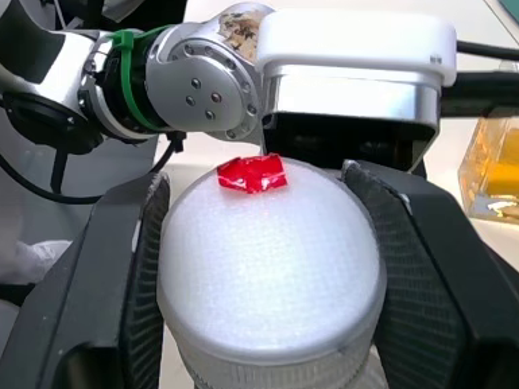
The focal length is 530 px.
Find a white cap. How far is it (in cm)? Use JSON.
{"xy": [271, 286], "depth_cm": 7.5}
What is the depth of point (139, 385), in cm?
6.7
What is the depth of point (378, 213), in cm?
8.4
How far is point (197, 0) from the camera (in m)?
0.70
